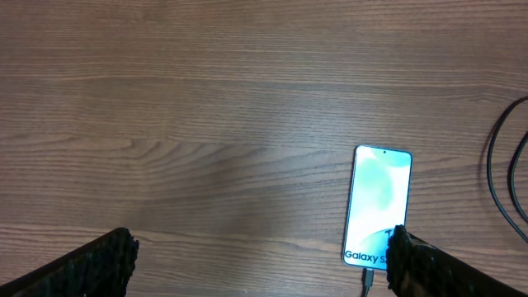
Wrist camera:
Measure the sideways offset of the phone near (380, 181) from the jaws. Use inches.
6.0 right
Along the tool's pointing axis, how far past the tip is the phone? Use inches. Number only.
9.0
